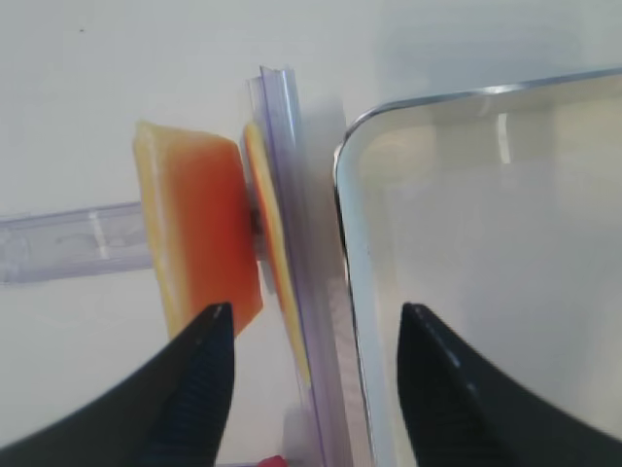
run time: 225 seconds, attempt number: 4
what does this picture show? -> it shows a gripper's view of flat orange and yellow pieces in a clear holder beside a shiny-rimmed tray on a pale surface.
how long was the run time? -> the run time was 225 seconds.
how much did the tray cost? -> i can't tell the price of the tray from a photo.
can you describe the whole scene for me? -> a pale surface is seen from above, with a clear plastic holder on the left that has flat orange and yellow pieces standing in it. to the right is a shallow grey-white tray with a shiny rim and rounded corner. two dark, blurry gripper fingers poke in from the bottom.
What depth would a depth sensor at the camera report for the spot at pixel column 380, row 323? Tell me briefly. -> Its depth is about 23.6 centimeters.
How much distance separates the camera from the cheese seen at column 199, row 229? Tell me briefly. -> Roughly 16.3 centimeters.
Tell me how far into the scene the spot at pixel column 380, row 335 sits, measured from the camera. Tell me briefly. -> Roughly 23.7 centimeters.
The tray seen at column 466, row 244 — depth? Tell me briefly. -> Somewhere near 22.4 centimeters.
